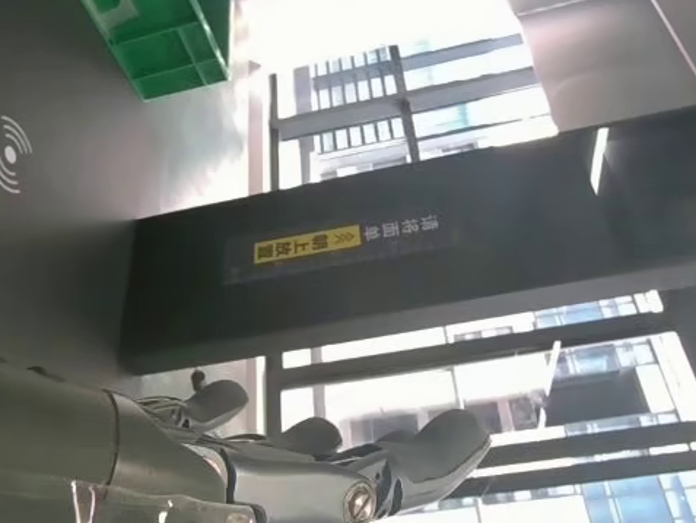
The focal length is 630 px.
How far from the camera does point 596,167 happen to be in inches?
20.69

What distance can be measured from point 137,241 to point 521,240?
34.2cm

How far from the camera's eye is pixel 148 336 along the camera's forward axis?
52.5 centimetres

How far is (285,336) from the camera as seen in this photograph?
51.3 centimetres

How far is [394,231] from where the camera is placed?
0.537m

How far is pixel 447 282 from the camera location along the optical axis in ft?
1.659

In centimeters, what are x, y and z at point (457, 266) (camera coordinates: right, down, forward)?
(8.7, 0.4, 51.0)

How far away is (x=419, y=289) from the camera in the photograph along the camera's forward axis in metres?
0.507

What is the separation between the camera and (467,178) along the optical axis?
0.548 m

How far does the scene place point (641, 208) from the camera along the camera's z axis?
0.497 metres

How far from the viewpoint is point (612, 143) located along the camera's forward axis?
21.07 inches

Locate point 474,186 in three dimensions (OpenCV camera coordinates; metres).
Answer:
(0.107, -0.064, 0.543)

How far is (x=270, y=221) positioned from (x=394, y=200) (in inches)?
4.42

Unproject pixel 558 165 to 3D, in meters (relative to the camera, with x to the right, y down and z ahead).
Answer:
(0.175, -0.080, 0.535)
